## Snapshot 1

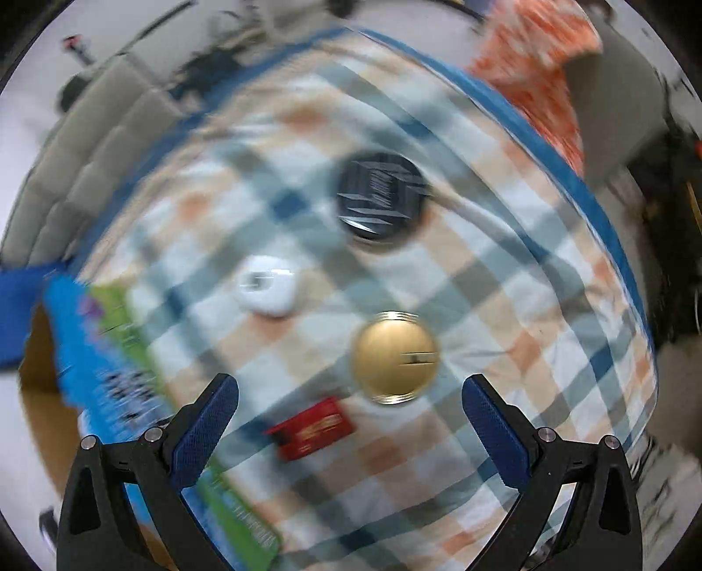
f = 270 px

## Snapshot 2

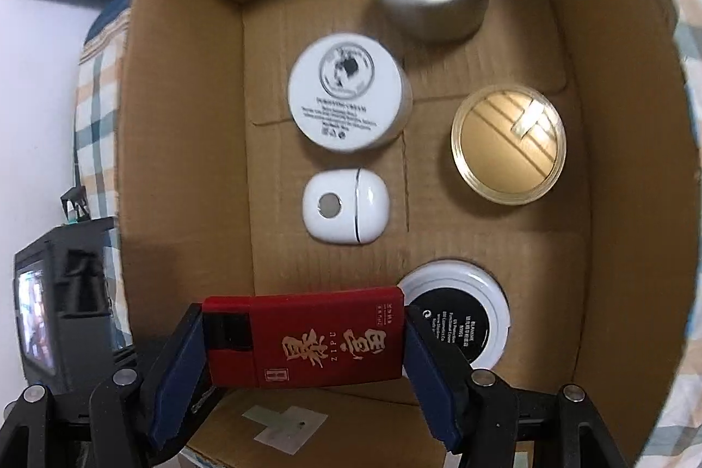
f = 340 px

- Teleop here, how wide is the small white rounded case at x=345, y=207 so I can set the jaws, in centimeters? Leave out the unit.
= 5.5
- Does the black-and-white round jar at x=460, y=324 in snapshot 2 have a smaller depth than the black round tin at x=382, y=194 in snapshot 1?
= yes
